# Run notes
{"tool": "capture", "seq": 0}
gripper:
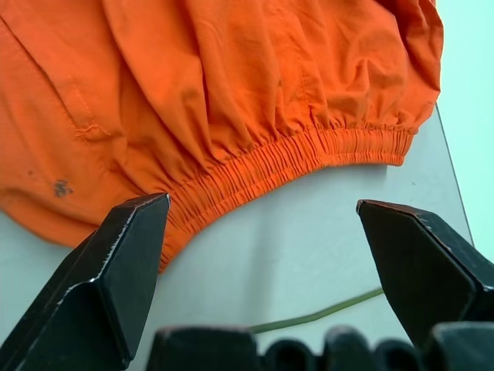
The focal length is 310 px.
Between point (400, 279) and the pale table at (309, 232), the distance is 12.6 cm.
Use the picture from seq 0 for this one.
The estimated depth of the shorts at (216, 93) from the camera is 14.9 cm.
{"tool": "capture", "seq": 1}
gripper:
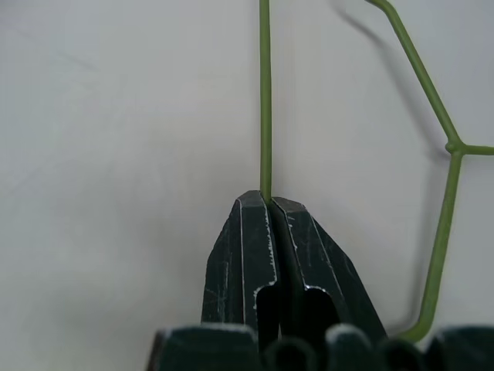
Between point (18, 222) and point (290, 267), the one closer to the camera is point (290, 267).
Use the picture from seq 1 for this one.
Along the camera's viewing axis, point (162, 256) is 11.1 cm out.
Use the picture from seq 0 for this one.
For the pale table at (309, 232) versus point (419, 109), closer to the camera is the pale table at (309, 232).
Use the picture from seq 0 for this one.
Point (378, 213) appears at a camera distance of 8.9 cm.
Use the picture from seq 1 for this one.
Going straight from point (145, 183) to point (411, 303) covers 11.1 cm.
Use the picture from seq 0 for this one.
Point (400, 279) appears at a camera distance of 7.7 cm.
